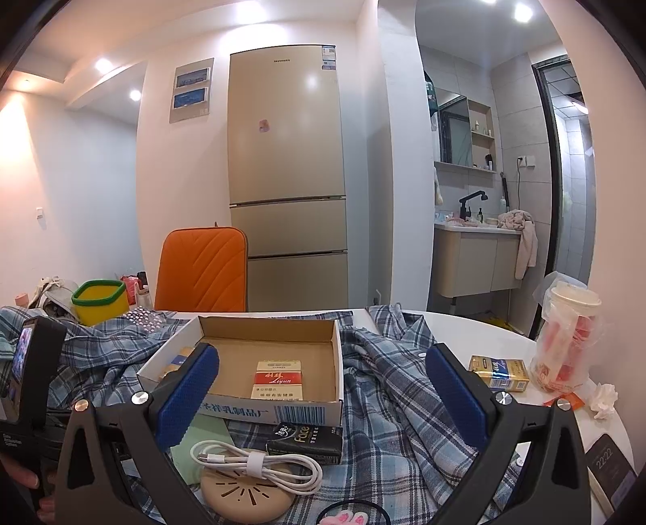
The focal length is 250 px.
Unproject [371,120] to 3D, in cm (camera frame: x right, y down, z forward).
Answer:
(30.2, -94.0, 131.5)

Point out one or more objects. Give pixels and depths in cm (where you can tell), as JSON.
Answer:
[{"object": "plastic-wrapped cup", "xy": [565, 339]}, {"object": "gold pack", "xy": [499, 372], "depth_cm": 24.3}, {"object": "coiled white cable", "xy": [259, 465]}, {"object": "box", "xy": [242, 408], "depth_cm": 21.5}, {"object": "phone", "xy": [610, 469]}]

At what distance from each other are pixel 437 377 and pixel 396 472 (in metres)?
0.150

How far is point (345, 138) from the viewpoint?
148.6cm

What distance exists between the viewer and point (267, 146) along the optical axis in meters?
0.980

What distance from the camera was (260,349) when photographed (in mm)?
372

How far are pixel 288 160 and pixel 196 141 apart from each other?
89.2 cm

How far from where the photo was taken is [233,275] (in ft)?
1.764

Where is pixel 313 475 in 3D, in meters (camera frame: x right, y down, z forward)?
(-0.007, 0.166, 0.153)

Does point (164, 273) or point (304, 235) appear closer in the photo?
point (164, 273)

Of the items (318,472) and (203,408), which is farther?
(203,408)

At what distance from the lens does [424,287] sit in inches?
51.68

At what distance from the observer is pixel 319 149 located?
3.296ft

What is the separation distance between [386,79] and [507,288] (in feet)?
5.019

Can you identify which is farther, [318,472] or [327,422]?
[327,422]

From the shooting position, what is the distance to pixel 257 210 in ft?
3.460

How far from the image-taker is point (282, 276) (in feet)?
3.756

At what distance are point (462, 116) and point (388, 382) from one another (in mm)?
2020
